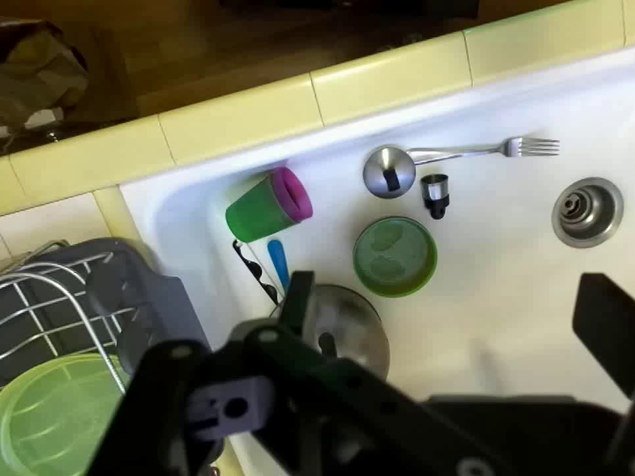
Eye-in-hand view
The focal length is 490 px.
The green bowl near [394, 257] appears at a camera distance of 687 millimeters.
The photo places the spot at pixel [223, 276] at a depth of 691 millimeters.
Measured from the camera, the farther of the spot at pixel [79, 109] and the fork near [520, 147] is the spot at pixel [79, 109].
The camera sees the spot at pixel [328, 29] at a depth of 1240 millimeters.
